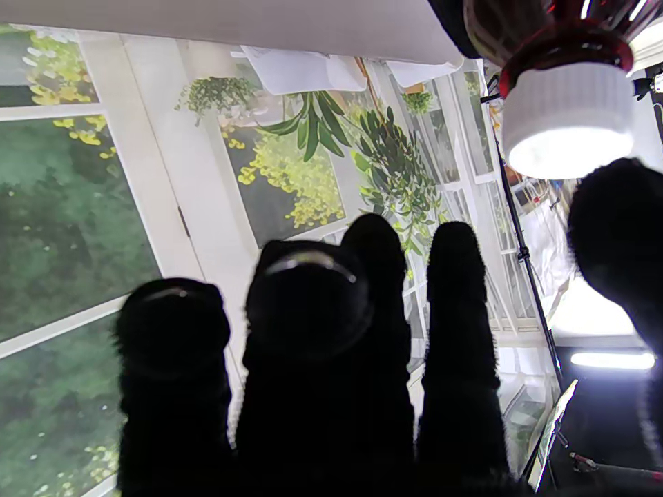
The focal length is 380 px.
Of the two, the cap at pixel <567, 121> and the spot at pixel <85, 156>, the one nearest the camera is the cap at pixel <567, 121>.
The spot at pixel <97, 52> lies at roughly 41.6 centimetres from the camera.
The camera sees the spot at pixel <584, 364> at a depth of 265.3 centimetres.
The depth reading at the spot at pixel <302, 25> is 54.4 centimetres.
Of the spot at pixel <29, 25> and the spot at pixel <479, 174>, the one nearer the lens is the spot at pixel <29, 25>.
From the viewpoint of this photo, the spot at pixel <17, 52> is 36.7 centimetres away.
